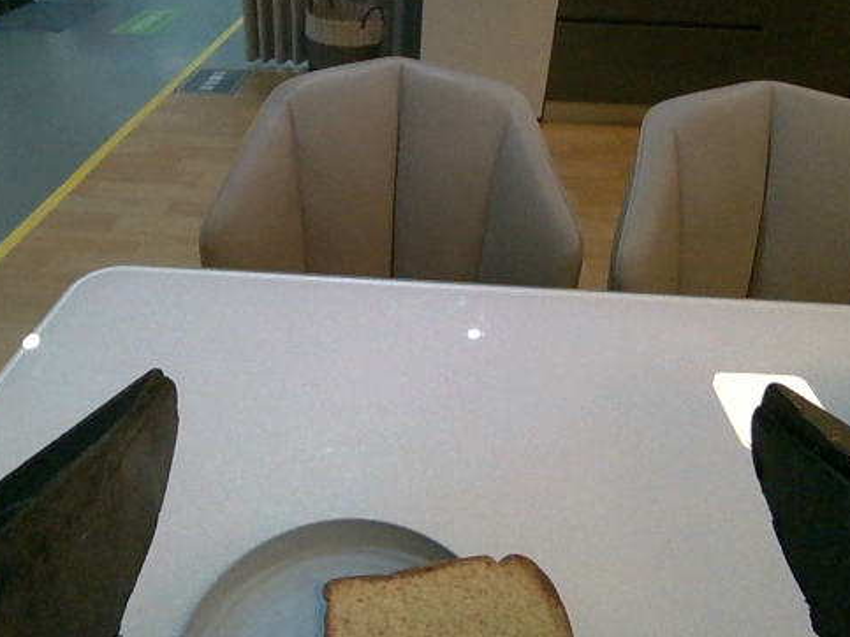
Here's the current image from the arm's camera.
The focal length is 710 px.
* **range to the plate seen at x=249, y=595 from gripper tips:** 15.6 inches
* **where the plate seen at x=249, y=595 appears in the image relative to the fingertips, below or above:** below
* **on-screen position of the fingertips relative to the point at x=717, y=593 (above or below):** above
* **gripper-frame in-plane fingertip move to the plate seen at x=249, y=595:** 3.9 inches left / 13.0 inches down
